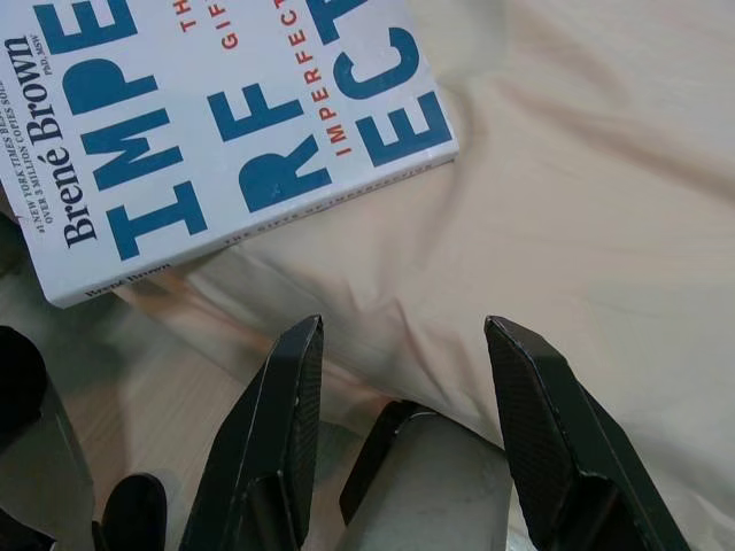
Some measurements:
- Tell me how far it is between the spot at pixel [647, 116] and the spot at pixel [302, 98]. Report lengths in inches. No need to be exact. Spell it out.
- seven inches
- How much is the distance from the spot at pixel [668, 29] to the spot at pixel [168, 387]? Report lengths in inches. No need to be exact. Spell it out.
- twenty-five inches
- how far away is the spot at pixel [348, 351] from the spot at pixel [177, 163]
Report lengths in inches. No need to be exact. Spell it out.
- five inches
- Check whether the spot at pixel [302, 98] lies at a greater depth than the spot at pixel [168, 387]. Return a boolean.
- false
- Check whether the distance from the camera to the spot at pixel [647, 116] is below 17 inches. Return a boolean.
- true
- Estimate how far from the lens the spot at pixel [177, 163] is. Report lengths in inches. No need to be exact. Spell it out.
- eight inches
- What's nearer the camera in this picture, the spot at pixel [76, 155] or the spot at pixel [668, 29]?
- the spot at pixel [76, 155]
